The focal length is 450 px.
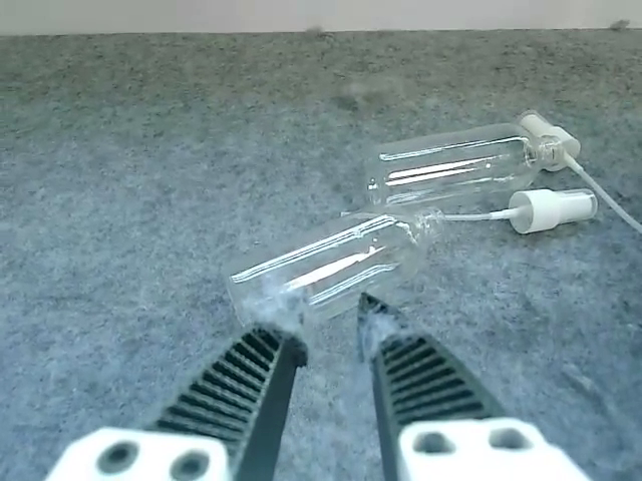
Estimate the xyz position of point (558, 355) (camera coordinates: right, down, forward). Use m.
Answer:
(0.107, 0.052, 0.206)

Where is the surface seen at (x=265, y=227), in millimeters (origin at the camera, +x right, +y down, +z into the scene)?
(-33, -7, 264)

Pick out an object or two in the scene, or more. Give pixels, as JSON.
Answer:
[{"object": "uncapped clear bottle", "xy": [326, 263]}]

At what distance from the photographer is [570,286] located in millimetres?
229

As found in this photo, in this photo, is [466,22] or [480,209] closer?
[480,209]

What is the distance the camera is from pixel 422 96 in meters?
0.34

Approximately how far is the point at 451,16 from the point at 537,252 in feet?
0.86

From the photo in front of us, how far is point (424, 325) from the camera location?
0.22 m

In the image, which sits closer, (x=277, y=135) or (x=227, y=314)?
(x=227, y=314)

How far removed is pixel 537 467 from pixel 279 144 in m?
0.27

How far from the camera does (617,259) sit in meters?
0.24

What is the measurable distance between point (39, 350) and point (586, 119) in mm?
364

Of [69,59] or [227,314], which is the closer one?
[227,314]

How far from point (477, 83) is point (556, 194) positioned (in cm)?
14.5

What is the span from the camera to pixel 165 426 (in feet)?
0.27

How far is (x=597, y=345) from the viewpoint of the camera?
0.683 ft

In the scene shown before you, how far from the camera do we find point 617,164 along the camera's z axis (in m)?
0.29

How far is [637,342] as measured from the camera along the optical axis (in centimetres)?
20.8
